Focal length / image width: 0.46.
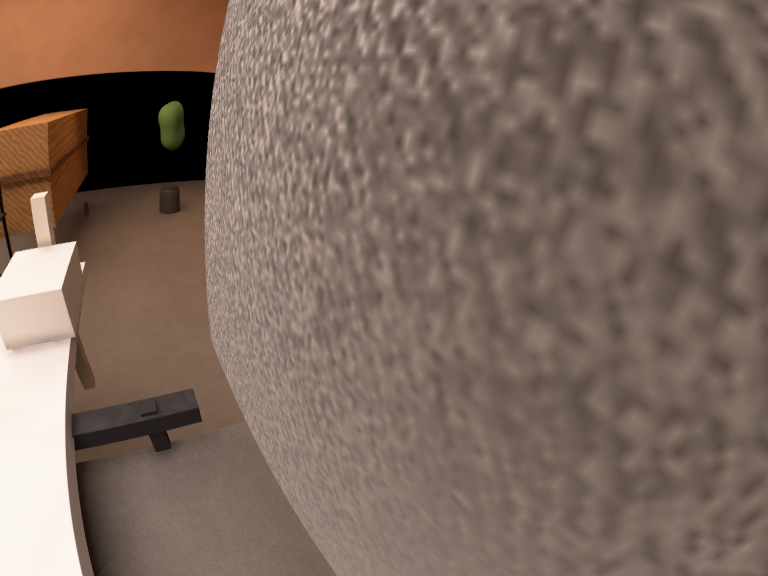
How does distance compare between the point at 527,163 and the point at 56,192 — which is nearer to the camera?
the point at 527,163

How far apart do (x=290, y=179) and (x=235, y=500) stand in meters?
0.684

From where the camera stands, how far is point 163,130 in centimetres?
288.4

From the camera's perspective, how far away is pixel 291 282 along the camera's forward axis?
8.53 inches

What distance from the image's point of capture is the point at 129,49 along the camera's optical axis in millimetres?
2404

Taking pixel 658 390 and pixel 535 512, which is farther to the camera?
pixel 535 512

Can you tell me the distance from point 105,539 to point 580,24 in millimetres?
877

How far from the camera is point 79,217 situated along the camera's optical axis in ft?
9.361

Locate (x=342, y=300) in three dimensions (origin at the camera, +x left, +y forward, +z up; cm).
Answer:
(2.0, 16.9, -0.6)

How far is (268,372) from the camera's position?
29.3 cm

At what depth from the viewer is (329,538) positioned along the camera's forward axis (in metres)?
0.264

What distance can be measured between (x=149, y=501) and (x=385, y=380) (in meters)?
0.723

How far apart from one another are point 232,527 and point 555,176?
0.756 m

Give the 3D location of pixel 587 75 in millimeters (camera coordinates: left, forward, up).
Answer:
(-49, 64, 52)

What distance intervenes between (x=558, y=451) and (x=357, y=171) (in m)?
0.129

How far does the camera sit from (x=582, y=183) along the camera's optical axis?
7.2 cm

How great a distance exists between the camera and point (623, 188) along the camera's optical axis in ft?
0.211

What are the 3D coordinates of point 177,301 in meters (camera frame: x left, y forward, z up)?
(1.409, 2.103, -0.092)

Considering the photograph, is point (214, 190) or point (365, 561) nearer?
point (365, 561)

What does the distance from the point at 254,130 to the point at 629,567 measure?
328mm

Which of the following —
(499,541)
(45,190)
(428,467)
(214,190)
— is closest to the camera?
(499,541)

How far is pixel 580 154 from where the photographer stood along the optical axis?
71 millimetres

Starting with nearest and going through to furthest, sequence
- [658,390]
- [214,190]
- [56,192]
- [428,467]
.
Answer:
[658,390], [428,467], [214,190], [56,192]
